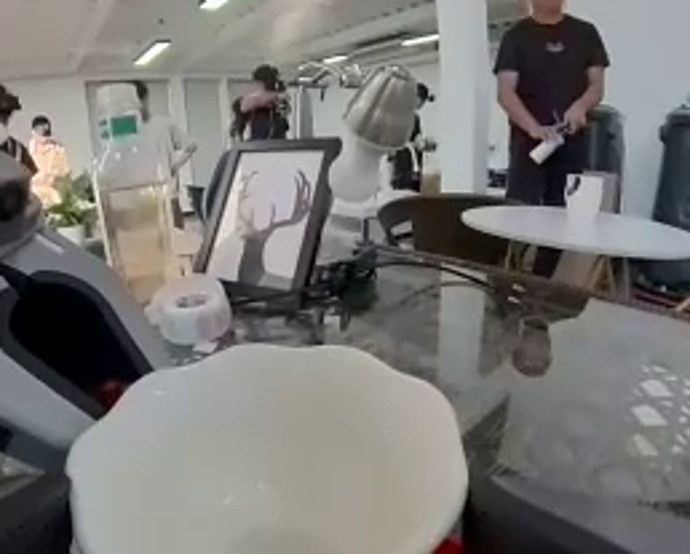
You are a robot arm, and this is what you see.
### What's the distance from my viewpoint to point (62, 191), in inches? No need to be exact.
51 inches.

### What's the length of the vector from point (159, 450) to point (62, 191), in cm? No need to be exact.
163 centimeters.

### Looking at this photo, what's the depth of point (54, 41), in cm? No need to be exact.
367 centimeters.

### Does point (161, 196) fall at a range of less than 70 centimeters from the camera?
Yes.

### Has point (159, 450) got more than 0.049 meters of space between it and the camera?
Yes.

